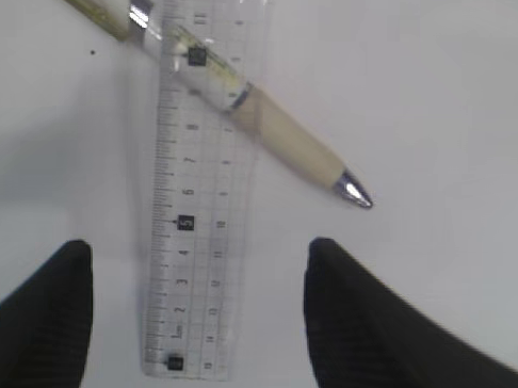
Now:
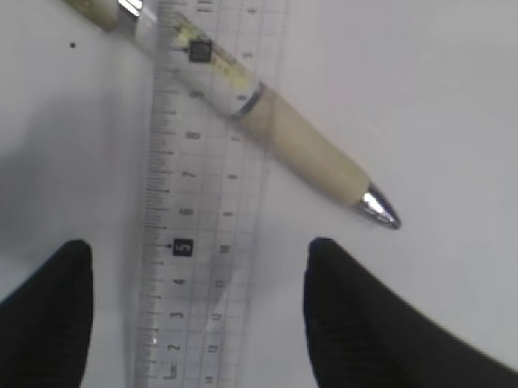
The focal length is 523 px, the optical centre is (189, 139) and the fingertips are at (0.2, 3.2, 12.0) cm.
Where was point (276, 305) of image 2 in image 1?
[267, 269]
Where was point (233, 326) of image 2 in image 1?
[230, 292]
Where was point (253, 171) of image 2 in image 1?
[243, 157]
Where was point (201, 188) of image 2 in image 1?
[200, 171]
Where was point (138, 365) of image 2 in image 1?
[149, 325]
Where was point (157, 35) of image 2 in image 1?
[161, 43]
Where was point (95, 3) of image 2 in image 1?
[110, 17]
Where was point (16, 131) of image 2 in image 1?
[49, 115]
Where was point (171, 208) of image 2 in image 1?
[175, 189]
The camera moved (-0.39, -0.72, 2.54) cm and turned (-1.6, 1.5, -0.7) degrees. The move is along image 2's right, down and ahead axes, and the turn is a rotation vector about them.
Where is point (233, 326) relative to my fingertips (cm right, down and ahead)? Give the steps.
Same point in image 1: (230, 292)
Lens distortion: small
With the camera's turn undone = (230, 292) rotated by (1.6, -1.5, 0.7) degrees = (214, 276)
Parallax in y = 276 - 326 = -50 px
Pixels from centre = 276 - 139 = 137 px
Depth = (focal length * move down - pixels from centre * move ahead) / parallax = (523 * (-0.72) - 137 * 2.54) / (-50) = (-376.56 - 347.98) / (-50) = -724.54 / (-50) = 14.5 cm
Right of the camera = (x - centre x) * depth / focal length = (233 - 189) * 14.5 / 523 = 1.2 cm
Down from the camera = (y - centre y) * depth / focal length = (326 - 139) * 14.5 / 523 = 5.2 cm
From the fingertips = (right, down, depth) - fingertips = (1.2, 5.2, 14.5) - (0.2, 3.2, 12.0) = (1.0, 2.0, 2.5) cm
Would closing now pinch that exact spot? no
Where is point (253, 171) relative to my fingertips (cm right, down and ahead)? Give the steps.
Same point in image 1: (243, 157)
Lens distortion: small
With the camera's turn undone = (243, 157) rotated by (1.6, -1.5, 0.7) degrees = (229, 143)
Parallax in y = 143 - 171 = -28 px
Pixels from centre = 143 - 139 = 4 px
Depth = (focal length * move down - pixels from centre * move ahead) / parallax = (523 * (-0.72) - 4 * 2.54) / (-28) = (-376.56 - 10.16) / (-28) = -386.72 / (-28) = 13.8 cm
Right of the camera = (x - centre x) * depth / focal length = (253 - 189) * 13.8 / 523 = 1.7 cm
Down from the camera = (y - centre y) * depth / focal length = (171 - 139) * 13.8 / 523 = 0.8 cm
From the fingertips = (right, down, depth) - fingertips = (1.7, 0.8, 13.8) - (0.2, 3.2, 12.0) = (1.5, -2.4, 1.8) cm
Would closing now pinch that exact spot? no
